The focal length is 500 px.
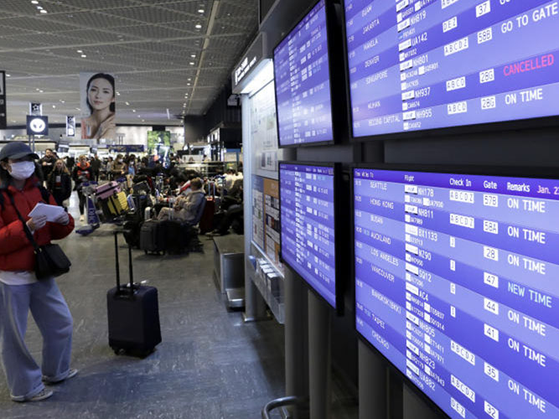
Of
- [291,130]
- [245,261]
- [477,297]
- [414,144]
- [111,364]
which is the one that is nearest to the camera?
[477,297]

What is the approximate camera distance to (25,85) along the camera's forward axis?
17154 millimetres

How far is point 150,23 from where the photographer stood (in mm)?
9438

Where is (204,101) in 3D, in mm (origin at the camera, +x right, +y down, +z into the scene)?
(-3421, -4890, 22964)

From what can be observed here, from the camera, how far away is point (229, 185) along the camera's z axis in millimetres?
12193

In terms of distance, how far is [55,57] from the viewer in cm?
1250

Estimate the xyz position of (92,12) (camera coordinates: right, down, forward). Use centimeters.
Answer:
(-320, -337, 869)

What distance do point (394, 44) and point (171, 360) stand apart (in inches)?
143

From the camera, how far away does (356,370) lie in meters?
3.44

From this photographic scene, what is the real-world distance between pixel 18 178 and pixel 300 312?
2188mm

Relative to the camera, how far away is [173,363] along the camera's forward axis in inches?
167

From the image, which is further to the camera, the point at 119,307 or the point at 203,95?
the point at 203,95

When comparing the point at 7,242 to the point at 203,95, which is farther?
the point at 203,95

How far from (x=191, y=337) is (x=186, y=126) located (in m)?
26.9

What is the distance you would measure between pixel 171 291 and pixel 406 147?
5.43 m

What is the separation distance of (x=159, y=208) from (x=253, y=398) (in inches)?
319

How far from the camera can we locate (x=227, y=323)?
5.17 meters

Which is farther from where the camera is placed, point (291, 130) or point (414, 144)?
point (291, 130)

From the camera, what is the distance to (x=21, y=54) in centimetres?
1218

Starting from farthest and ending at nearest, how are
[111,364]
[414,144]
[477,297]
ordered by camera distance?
1. [111,364]
2. [414,144]
3. [477,297]

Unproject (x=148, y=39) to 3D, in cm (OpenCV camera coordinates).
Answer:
(-277, -360, 1076)

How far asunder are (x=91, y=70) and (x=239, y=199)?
22.6ft

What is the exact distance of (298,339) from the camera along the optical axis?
3.01m
